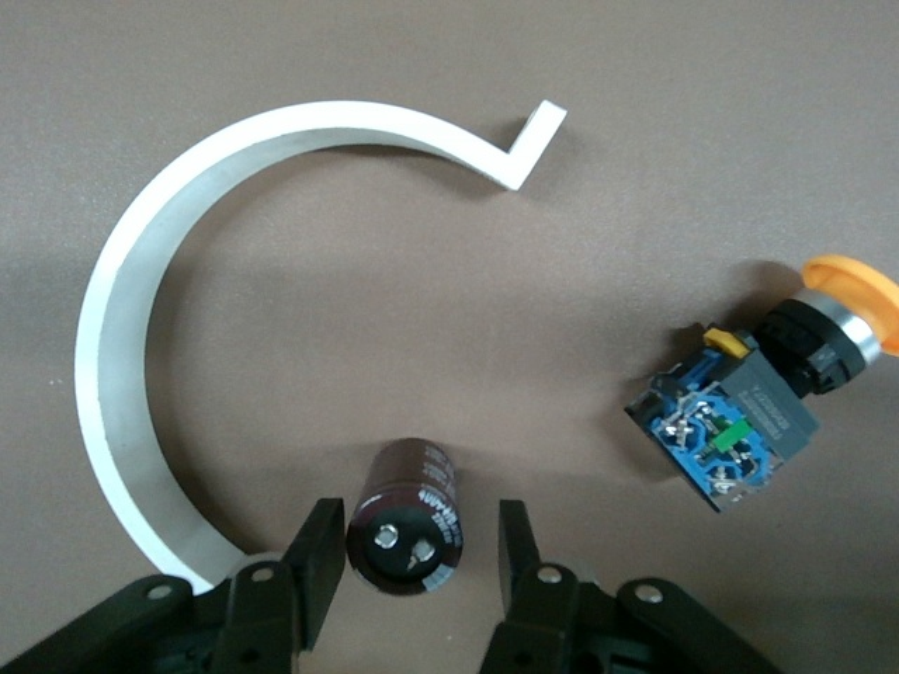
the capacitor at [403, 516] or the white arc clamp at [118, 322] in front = the capacitor
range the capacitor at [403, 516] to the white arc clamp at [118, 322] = 10.0 centimetres
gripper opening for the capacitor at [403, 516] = 2.7 centimetres
